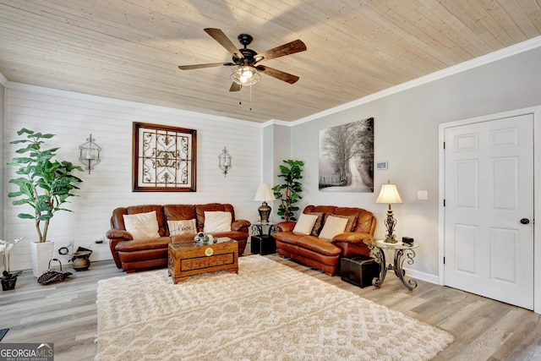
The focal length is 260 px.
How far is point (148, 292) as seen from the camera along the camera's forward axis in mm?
3137

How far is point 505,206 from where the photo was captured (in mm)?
2936

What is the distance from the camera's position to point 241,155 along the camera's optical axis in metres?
6.08

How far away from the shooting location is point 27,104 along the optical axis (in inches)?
160

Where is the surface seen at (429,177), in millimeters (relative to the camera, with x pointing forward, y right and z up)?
(3619, 2242, 36)

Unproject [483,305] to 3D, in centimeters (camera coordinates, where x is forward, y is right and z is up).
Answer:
(286, 236, -139)

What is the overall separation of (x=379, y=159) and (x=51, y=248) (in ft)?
17.2

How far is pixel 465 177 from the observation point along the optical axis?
327 cm

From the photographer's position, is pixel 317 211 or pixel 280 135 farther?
pixel 280 135

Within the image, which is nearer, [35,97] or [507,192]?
[507,192]

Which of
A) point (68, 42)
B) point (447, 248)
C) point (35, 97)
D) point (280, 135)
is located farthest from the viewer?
point (280, 135)

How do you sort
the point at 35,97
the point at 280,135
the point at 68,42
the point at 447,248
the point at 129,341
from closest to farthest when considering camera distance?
the point at 129,341, the point at 68,42, the point at 447,248, the point at 35,97, the point at 280,135

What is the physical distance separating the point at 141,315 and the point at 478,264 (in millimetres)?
3871

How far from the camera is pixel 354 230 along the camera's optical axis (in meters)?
4.21

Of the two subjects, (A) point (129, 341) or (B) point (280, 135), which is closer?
(A) point (129, 341)

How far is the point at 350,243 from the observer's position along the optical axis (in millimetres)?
3711

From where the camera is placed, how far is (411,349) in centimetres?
204

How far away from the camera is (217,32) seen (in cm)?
207

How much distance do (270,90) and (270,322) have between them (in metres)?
3.30

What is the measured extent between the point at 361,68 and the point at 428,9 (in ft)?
3.80

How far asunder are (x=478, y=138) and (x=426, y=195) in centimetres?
95

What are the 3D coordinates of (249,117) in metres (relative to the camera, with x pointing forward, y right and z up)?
(5.87, -0.47, 1.43)

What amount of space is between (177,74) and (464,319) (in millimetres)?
4436
